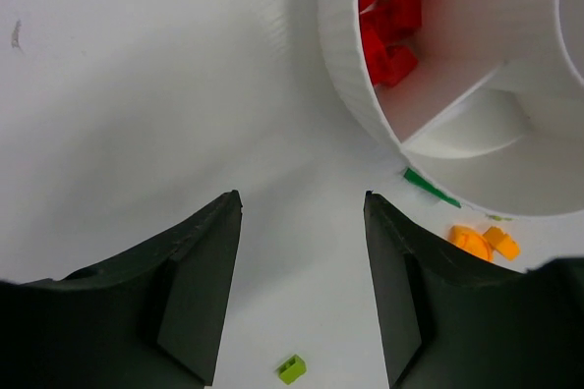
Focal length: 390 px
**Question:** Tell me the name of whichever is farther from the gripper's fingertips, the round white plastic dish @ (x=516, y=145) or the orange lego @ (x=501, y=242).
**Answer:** the orange lego

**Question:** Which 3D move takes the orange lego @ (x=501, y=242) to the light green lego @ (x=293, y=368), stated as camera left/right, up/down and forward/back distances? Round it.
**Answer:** left by 13 cm, then down by 8 cm, then forward by 1 cm

